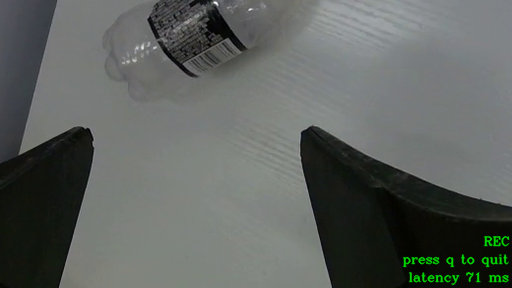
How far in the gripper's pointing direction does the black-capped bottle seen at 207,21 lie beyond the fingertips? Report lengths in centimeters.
9.1 centimeters
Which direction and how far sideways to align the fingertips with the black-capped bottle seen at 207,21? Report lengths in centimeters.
Right: 0.5 centimeters
